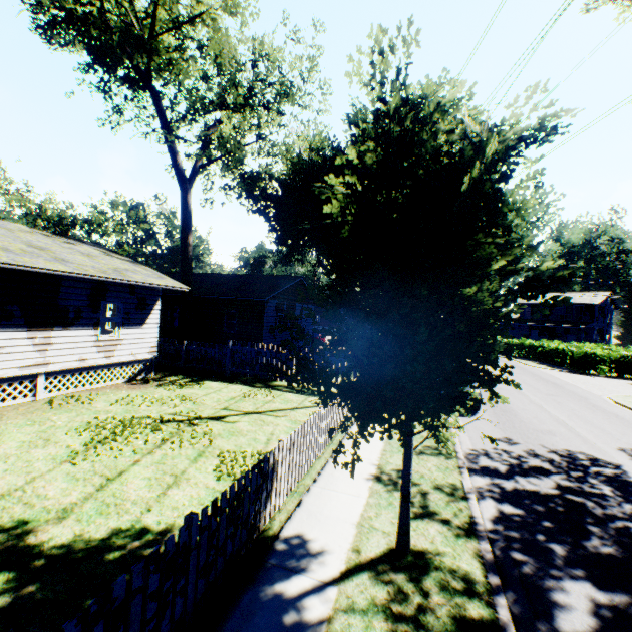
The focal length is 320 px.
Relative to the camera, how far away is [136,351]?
1495 cm

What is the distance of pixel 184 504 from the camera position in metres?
5.98

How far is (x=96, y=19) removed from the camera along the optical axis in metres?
18.3

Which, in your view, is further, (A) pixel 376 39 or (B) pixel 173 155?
(B) pixel 173 155

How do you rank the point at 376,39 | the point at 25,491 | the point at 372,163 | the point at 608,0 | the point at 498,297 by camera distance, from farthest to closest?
1. the point at 608,0
2. the point at 25,491
3. the point at 372,163
4. the point at 376,39
5. the point at 498,297

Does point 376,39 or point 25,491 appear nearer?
point 376,39

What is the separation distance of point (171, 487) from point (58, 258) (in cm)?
996

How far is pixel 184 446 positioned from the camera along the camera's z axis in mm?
8304

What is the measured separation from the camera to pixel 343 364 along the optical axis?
1546 cm

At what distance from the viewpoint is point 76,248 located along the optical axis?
14.6 metres

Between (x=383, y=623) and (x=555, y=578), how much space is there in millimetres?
2973

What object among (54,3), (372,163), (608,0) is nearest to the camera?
(372,163)

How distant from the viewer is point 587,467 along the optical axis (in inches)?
346

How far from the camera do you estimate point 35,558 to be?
14.9 feet

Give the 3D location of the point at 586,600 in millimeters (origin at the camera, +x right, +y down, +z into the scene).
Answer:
(3737, 3930, 4463)

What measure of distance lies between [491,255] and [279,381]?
14.2 metres

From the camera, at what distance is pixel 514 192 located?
3437 mm

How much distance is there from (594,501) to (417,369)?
6.59 meters

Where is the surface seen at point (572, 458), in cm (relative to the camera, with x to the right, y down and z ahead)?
(742, 414, 932)

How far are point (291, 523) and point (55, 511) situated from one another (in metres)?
4.06

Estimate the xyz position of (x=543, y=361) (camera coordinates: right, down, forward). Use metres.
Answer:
(25.51, 5.11, 36.06)

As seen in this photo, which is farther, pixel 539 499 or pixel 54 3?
pixel 54 3

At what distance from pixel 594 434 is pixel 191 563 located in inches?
555
